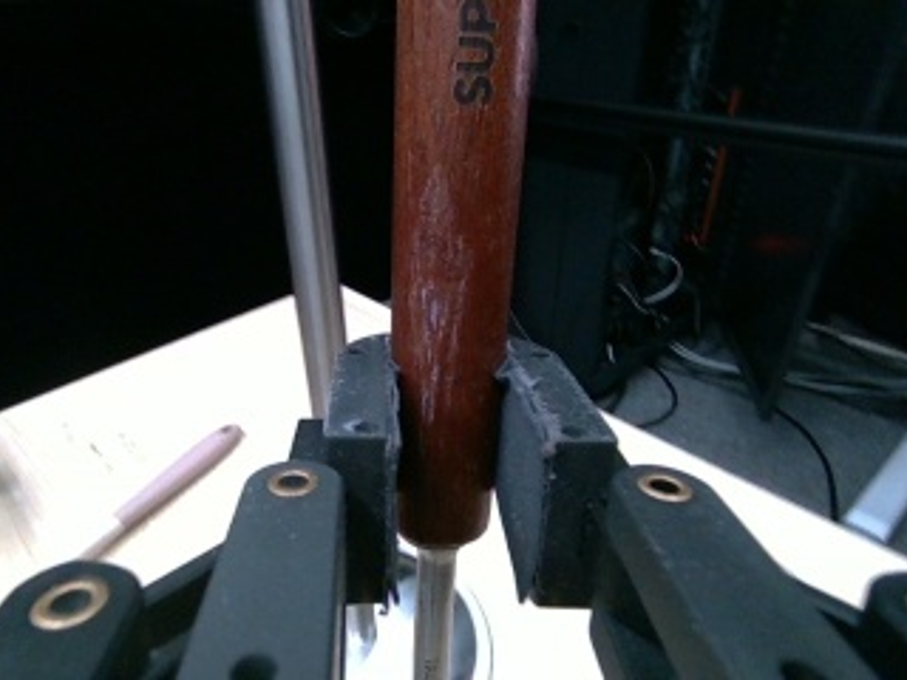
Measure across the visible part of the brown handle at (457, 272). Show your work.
Actual size: about 1.7 cm
Endpoints: (392, 271), (511, 274)
Apparent size = sqrt((511 - 392)^2 + (274 - 271)^2) = 119 px
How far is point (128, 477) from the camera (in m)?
0.481
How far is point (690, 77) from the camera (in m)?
1.623
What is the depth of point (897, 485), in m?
1.281
